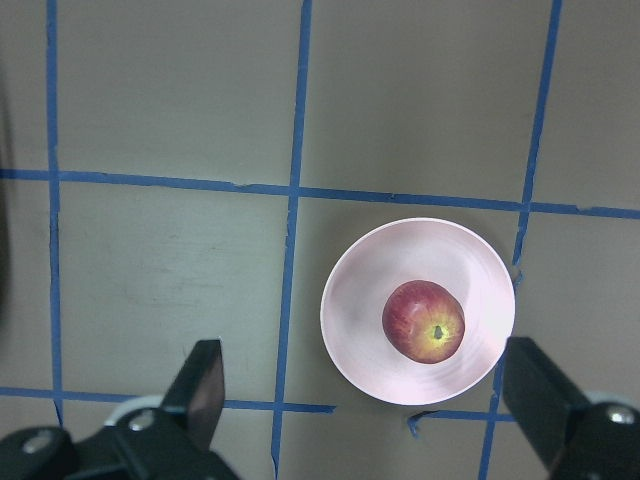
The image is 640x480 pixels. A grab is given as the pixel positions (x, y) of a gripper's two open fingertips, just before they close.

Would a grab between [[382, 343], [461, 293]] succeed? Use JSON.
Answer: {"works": true}

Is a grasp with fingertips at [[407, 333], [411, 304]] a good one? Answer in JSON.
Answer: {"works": false, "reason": "too_narrow"}

